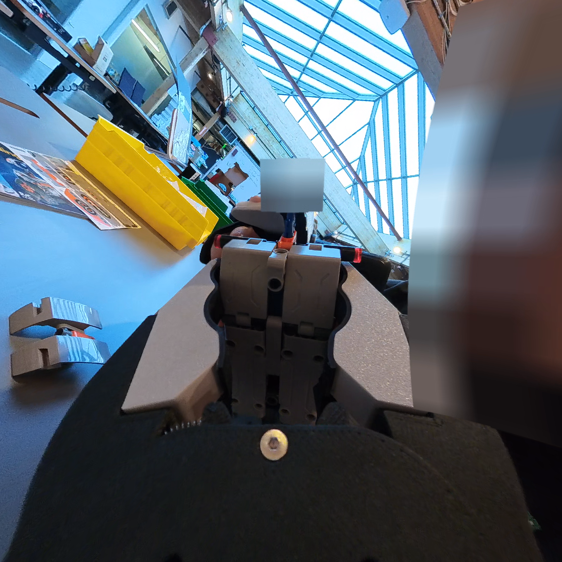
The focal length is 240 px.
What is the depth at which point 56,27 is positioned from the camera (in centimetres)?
186.2

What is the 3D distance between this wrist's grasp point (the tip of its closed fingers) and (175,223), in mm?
466

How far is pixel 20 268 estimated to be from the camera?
21.3 centimetres

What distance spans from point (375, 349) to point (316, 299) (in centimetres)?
3.8

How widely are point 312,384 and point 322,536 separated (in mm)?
85

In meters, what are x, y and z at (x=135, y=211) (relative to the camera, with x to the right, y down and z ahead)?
(-0.321, -0.154, 0.521)

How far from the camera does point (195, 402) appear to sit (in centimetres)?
6.6

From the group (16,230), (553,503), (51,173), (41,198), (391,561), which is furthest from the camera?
(51,173)

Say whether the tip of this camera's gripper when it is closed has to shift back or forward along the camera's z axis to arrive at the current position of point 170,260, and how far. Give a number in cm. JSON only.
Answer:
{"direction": "forward", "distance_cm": 33.5}

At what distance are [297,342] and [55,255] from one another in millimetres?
292

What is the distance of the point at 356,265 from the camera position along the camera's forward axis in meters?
0.244

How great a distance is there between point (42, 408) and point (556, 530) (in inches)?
15.03

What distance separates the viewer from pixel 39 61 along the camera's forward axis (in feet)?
12.437

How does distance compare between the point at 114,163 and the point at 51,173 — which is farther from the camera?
the point at 114,163

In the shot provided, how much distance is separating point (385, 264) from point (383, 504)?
217 millimetres

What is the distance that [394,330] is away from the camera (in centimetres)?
8.3

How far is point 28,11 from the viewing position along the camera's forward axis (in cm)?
145.8

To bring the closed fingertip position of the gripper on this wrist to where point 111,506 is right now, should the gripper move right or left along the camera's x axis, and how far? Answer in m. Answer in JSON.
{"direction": "left", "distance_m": 0.030}

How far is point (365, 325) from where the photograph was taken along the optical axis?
0.281 ft

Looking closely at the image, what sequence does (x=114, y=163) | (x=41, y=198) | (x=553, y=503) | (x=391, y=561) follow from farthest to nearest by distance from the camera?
(x=114, y=163) → (x=41, y=198) → (x=553, y=503) → (x=391, y=561)

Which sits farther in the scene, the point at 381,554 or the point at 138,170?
the point at 138,170

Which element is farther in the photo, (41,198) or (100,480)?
(41,198)

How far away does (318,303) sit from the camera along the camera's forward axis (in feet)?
0.358

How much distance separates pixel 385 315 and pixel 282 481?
0.065 meters

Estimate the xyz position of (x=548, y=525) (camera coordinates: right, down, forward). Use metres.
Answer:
(0.209, 0.191, 0.184)

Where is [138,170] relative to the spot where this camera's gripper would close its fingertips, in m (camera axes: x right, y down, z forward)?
(-0.297, -0.217, 0.339)

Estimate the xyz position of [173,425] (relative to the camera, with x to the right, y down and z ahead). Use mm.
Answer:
(-28, 38, 62)
